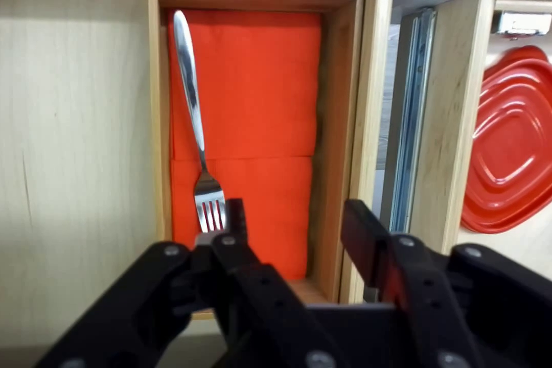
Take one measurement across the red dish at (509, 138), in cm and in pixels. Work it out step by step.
True span ≈ 18.4 cm
Opposite edges: (503, 231), (531, 46)
Span in the image = √((531 − 503)² + (231 − 46)²) = 187 px
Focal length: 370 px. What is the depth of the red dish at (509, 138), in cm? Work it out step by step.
Distance = focal length × true span ÷ span in the image = 370 × 18.4 ÷ 187 = 36.4 cm
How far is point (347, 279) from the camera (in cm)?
31.0
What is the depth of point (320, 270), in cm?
34.9
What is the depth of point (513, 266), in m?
0.11
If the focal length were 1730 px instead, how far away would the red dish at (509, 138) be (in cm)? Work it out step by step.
Distance = focal length × true span ÷ span in the image = 1730 × 18.4 ÷ 187 = 170.2 cm
